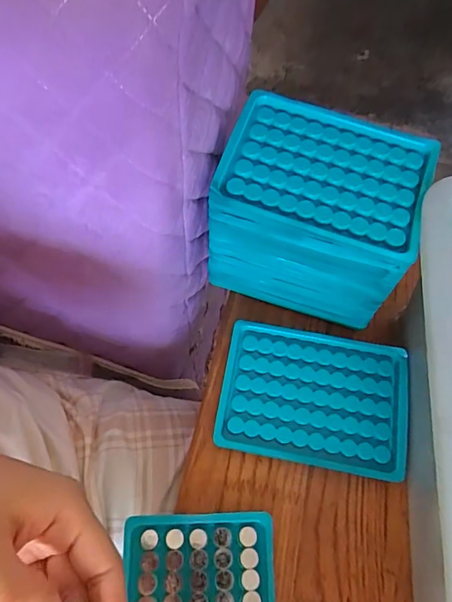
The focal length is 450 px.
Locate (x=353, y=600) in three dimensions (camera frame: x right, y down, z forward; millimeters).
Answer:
(79, 186, 281)

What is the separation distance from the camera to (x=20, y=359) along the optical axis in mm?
445

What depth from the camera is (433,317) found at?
234 millimetres

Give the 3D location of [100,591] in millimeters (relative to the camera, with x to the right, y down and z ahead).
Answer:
(-51, 119, 185)

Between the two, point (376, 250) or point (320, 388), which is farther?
point (320, 388)

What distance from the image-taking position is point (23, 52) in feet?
0.68

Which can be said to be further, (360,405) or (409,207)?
(360,405)

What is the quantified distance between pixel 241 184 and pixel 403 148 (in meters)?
0.11

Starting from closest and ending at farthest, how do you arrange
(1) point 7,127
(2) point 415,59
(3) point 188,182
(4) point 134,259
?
(1) point 7,127
(3) point 188,182
(4) point 134,259
(2) point 415,59

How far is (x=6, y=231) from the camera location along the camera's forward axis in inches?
12.19

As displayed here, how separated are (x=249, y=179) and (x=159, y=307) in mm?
123

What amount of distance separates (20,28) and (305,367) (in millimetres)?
266

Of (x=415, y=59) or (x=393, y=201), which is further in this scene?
(x=415, y=59)

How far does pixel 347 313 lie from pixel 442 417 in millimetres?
132

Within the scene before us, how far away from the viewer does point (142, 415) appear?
0.37 meters

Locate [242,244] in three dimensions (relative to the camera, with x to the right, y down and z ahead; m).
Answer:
(0.011, -0.039, 0.310)

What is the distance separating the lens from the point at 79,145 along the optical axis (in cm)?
24.0

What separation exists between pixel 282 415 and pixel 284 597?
0.11m

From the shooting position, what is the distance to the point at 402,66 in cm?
122.3

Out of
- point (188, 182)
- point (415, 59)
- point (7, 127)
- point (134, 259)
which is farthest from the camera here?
point (415, 59)

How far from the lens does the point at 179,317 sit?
1.271ft

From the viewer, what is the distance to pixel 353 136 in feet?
0.97
